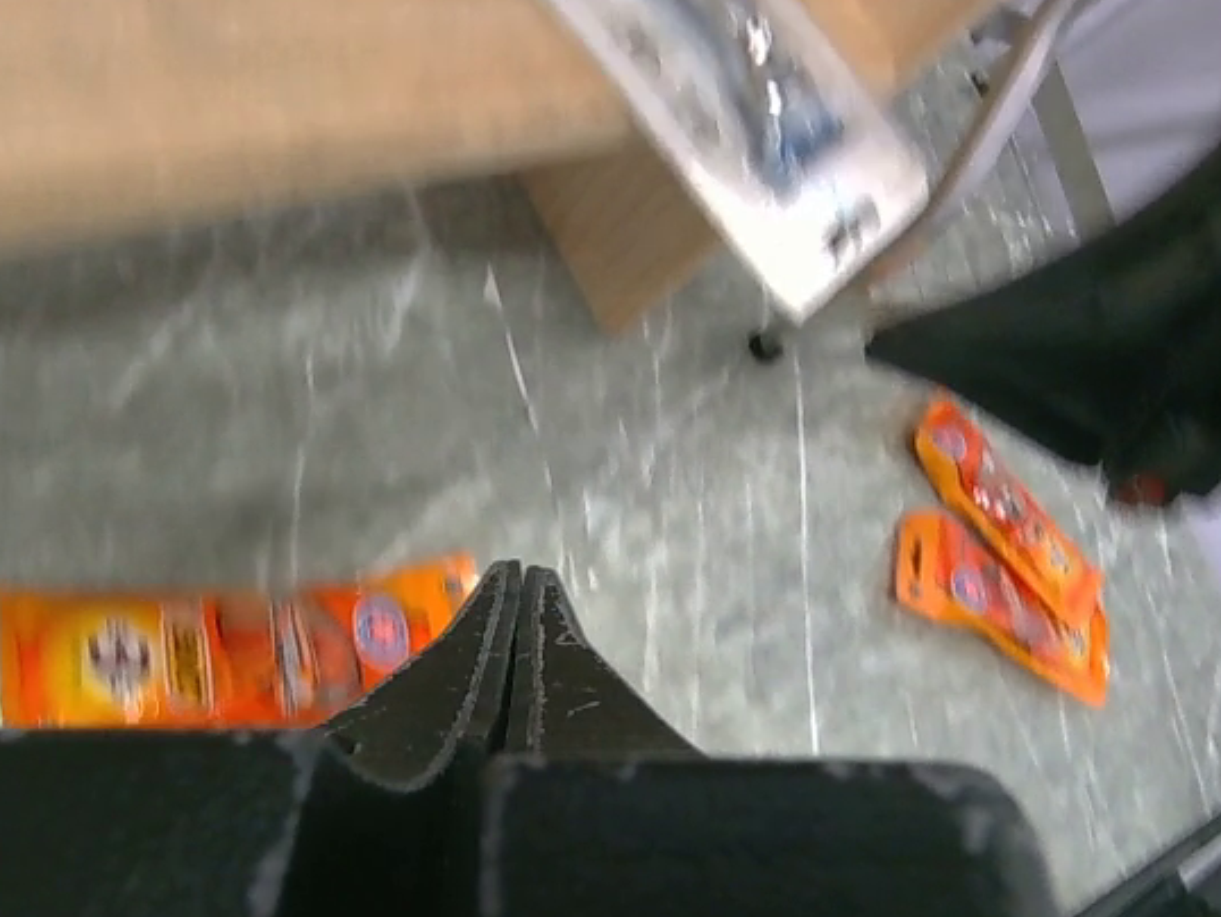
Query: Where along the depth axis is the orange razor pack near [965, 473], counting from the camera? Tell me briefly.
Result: Roughly 0.587 m.
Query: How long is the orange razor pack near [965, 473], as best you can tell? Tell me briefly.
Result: 0.171 m, roughly.
